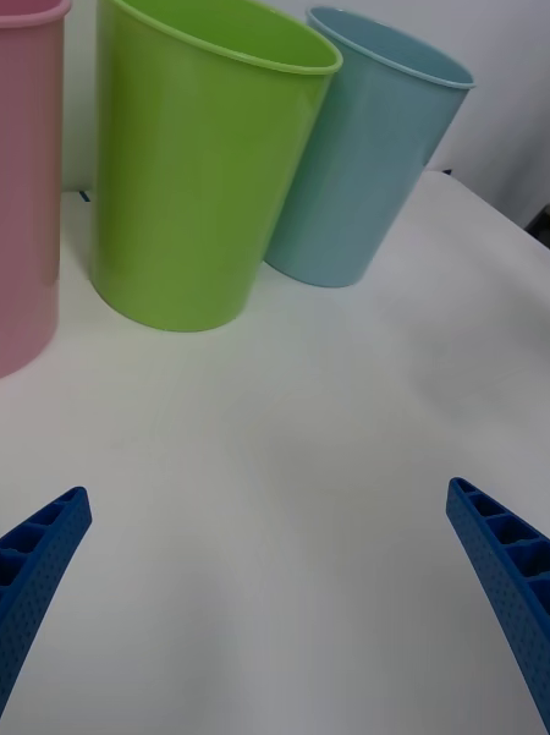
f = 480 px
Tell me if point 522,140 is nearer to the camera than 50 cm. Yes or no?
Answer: No
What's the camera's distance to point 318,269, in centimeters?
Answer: 49.5 cm
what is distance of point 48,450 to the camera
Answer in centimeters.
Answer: 30.0 cm
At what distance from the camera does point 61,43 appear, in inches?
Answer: 8.8 in
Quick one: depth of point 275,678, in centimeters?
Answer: 26.5 cm
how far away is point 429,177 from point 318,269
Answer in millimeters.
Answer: 485 mm
